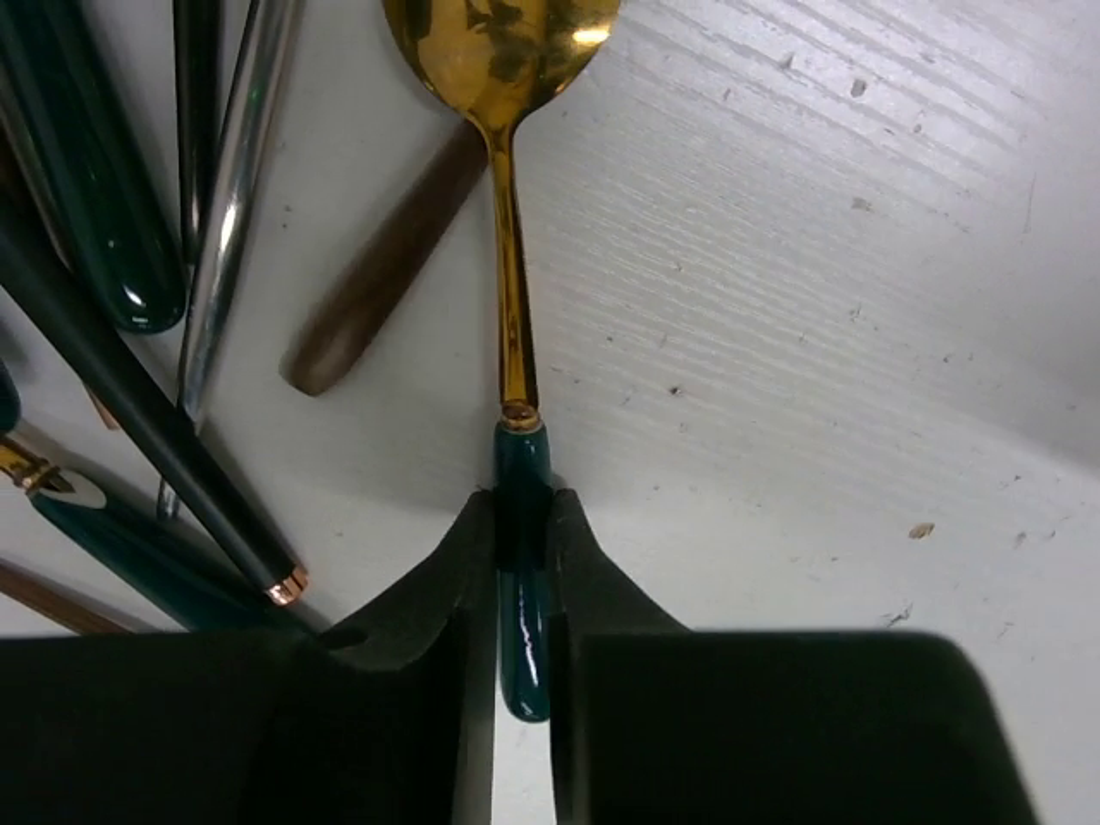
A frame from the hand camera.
> Does moving the silver stem at column 232, row 224 rightward, as the camera sees it, eat into the gap between it and the gold spoon at column 506, row 241?
yes
> Is the silver stem at column 232, row 224 less or more of a hazard to an arm working on the right side of the view than to one on the left?
less
